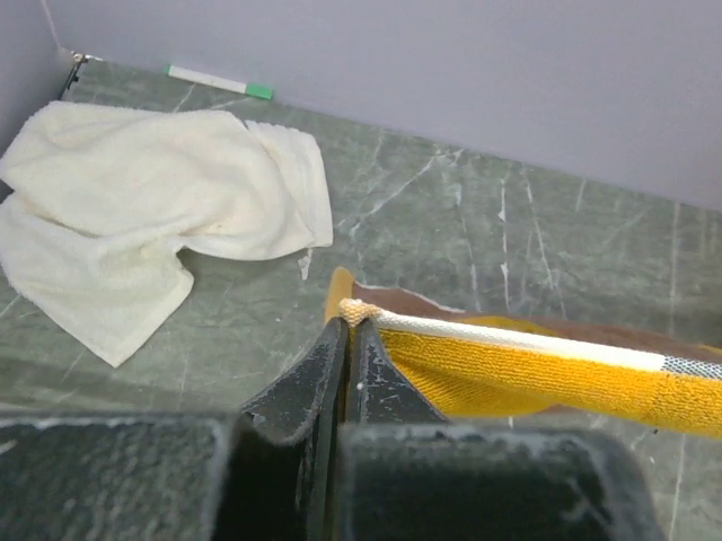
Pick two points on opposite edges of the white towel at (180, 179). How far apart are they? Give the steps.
Actual size ≈ 28.8 cm
Edge pixels: (8, 278), (274, 126)
Apparent size = √((274 − 8)² + (278 − 126)²) = 306 px
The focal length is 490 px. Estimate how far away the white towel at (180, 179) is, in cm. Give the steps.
Distance from the camera = focal length × actual size ÷ apparent size = 490 × 28.8 ÷ 306 = 46.1 cm
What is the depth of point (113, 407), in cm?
40.3
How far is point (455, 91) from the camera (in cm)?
55.4
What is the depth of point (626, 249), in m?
0.62
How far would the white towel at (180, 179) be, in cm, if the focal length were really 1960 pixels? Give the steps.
Distance from the camera = focal length × actual size ÷ apparent size = 1960 × 28.8 ÷ 306 = 184.5 cm
